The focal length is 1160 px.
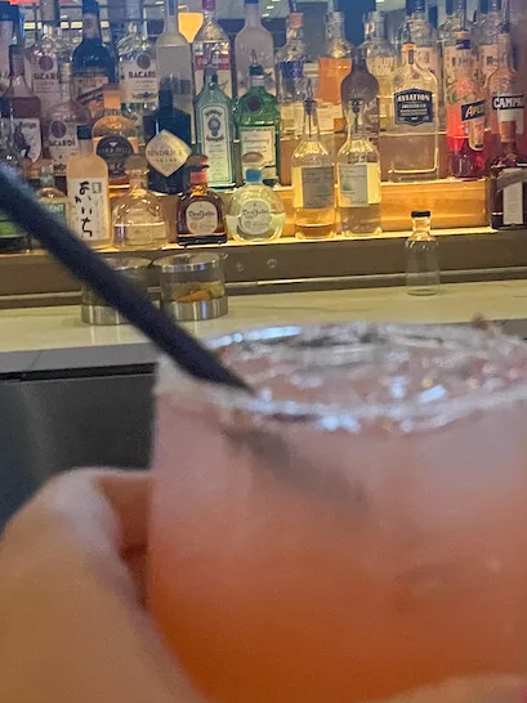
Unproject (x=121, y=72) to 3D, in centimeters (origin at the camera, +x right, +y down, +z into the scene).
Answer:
(-31, -61, 254)

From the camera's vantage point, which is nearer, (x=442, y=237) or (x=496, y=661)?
(x=496, y=661)

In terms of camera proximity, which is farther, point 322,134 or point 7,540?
point 322,134

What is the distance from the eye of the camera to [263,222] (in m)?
2.47

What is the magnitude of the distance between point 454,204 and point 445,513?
215 cm

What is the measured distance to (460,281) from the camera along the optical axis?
2.42 m

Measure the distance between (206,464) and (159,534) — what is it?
5 centimetres

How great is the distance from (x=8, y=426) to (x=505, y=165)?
116 centimetres

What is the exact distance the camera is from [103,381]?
207 centimetres

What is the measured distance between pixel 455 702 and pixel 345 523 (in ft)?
0.27

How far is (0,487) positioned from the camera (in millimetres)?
2097

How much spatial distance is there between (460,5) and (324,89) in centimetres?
39

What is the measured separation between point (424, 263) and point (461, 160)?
1.13ft

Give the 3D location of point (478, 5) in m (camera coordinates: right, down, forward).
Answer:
(0.49, -0.80, 2.58)

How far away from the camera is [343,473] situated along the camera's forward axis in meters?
0.48

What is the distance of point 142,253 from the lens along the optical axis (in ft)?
8.00

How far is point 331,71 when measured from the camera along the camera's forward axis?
259 cm

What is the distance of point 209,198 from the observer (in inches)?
97.4

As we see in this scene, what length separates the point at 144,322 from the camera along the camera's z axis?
53 centimetres

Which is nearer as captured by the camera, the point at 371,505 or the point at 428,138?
the point at 371,505

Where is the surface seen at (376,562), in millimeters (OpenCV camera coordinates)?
(47, 87, 481)
